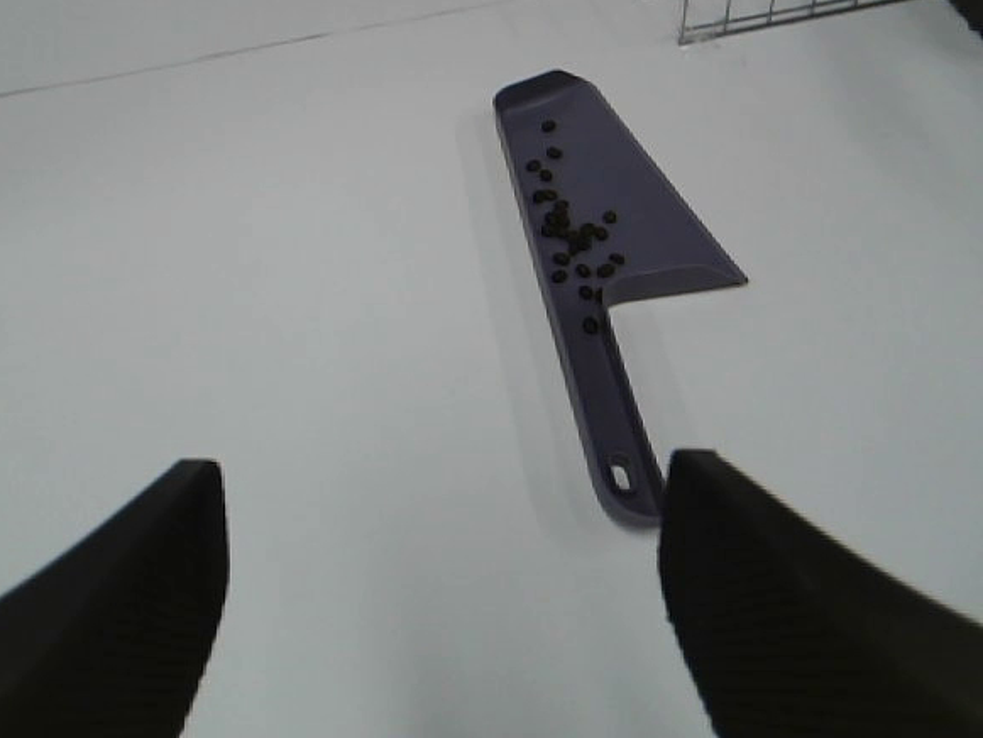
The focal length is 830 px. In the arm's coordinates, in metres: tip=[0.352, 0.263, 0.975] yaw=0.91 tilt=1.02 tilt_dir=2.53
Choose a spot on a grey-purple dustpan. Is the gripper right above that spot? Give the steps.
Grey-purple dustpan: at (645, 231)
Where the gripper would land: below the picture
Offset right in the picture ~ 0.113 m
Offset up in the picture ~ 0.294 m
Picture right, in the arm's axes = (cos(yaw), sin(yaw)) = (cos(0.91), sin(0.91)) = (0.614, 0.790)
Picture up, in the arm's axes = (-sin(yaw), cos(yaw)) = (-0.790, 0.614)
Move = offset right * picture right + offset up * picture up = 0.113 * (0.614, 0.790) + 0.294 * (-0.790, 0.614) = (-0.163, 0.270) m
Goal = tip + move = (0.352, 0.263) + (-0.163, 0.270) = (0.189, 0.533) m
Distance to move = sqrt((-0.163)**2 + 0.270**2) = 0.315 m
Lined up (within 0.02 m)? 0.315 >= 0.02, so no
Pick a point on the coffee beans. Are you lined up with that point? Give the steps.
Coffee beans: at (576, 231)
Where the gripper would land: below the picture
Offset right in the picture ~ 0.071 m
Offset up in the picture ~ 0.296 m
Picture right, in the arm's axes = (cos(yaw), sin(yaw)) = (cos(0.91), sin(0.91)) = (0.614, 0.790)
Picture up, in the arm's axes = (-sin(yaw), cos(yaw)) = (-0.790, 0.614)
Move = offset right * picture right + offset up * picture up = 0.071 * (0.614, 0.790) + 0.296 * (-0.790, 0.614) = (-0.190, 0.238) m
Goal = tip + move = (0.352, 0.263) + (-0.190, 0.238) = (0.162, 0.501) m
Distance to move = sqrt((-0.190)**2 + 0.238**2) = 0.305 m
Lined up (within 0.02 m)? 0.305 >= 0.02, so no
